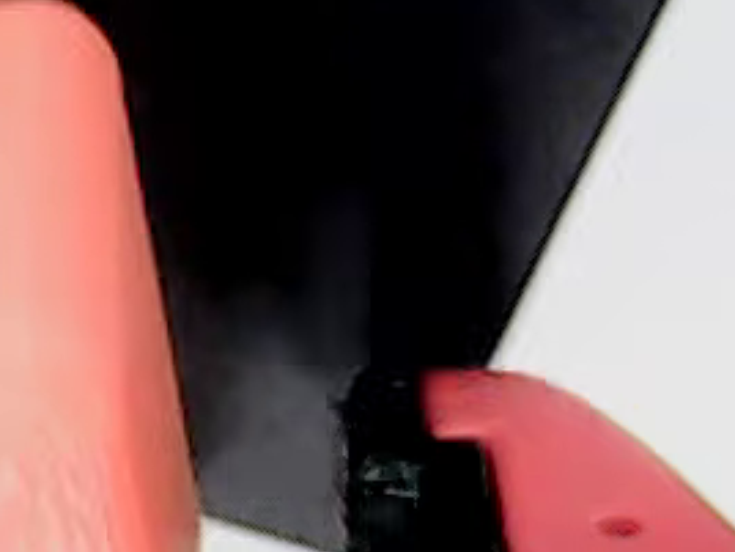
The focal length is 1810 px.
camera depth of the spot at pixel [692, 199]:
11.4 centimeters
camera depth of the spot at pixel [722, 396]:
11.9 centimeters
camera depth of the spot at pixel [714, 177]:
11.3 centimeters
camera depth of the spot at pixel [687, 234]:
11.5 centimeters
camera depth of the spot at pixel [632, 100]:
11.2 centimeters
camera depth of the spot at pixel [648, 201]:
11.4 centimeters
